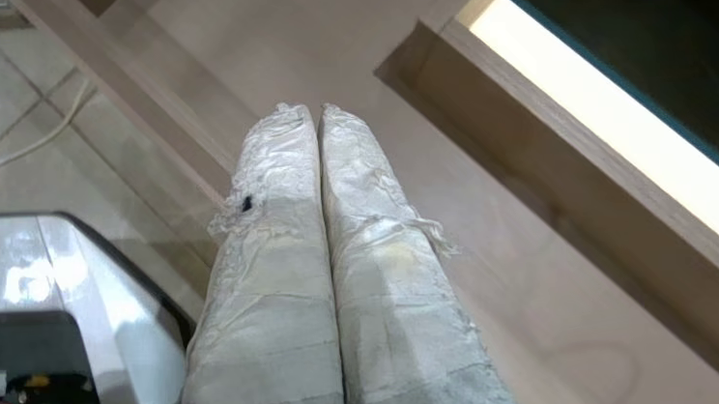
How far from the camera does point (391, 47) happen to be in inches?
23.68

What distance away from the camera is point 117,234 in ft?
2.661

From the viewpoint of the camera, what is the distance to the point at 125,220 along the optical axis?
814mm

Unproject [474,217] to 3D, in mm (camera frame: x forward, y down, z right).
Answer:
(580, 13, 100)

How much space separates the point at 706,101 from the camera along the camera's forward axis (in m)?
0.678

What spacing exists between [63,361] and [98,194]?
1.060ft

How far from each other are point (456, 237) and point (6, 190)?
0.619 m

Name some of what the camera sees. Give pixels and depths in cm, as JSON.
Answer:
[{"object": "smaller inner box", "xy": [606, 171], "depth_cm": 47.3}]

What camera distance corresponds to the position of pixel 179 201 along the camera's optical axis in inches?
32.52

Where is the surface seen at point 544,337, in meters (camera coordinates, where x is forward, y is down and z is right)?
(0.569, 0.114, 0.154)

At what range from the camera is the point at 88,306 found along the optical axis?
0.553 metres

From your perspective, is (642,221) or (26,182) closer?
(642,221)

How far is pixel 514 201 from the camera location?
58.6cm

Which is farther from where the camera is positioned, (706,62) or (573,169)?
(706,62)

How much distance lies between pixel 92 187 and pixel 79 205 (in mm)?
30

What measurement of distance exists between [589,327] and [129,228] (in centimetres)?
56.1

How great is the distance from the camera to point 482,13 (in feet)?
2.125
